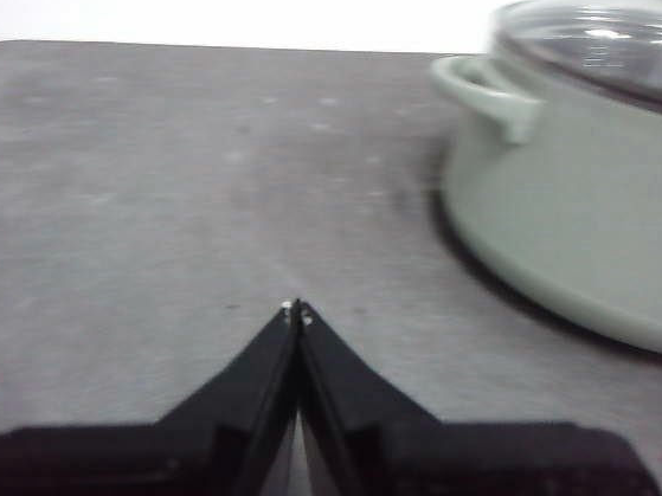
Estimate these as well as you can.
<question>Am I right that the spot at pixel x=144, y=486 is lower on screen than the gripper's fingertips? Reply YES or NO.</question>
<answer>YES</answer>
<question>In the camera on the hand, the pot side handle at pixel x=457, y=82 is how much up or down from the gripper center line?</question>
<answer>up: 4 cm</answer>
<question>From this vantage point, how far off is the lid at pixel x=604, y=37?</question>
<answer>37 cm</answer>
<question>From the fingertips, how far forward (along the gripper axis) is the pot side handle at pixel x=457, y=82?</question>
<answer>17 cm</answer>
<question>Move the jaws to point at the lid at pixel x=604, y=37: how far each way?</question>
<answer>right: 21 cm, up: 5 cm</answer>
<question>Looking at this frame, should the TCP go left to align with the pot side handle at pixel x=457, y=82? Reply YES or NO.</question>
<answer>NO</answer>
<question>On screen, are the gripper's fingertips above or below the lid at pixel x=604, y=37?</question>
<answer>below</answer>
